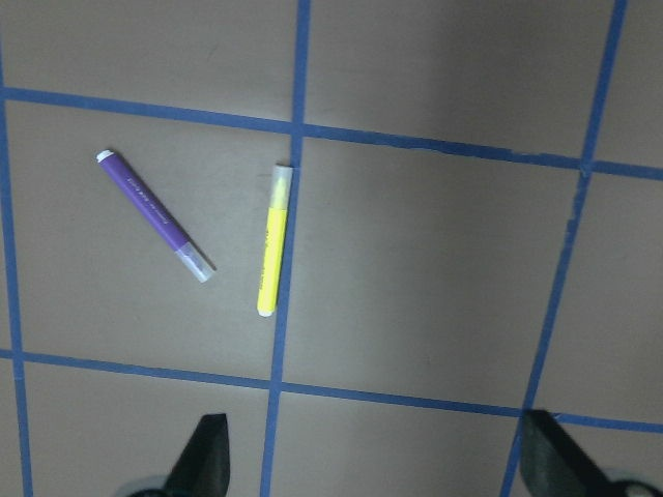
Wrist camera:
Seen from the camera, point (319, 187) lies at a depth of 16 inches.
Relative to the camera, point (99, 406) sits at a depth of 18 inches.
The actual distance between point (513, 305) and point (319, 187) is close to 8 inches.
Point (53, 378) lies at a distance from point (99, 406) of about 2 inches.
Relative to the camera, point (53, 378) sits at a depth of 18 inches.
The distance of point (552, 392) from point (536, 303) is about 4 inches.
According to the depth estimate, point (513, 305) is 17 inches from the camera.
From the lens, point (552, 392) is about 18 inches away.
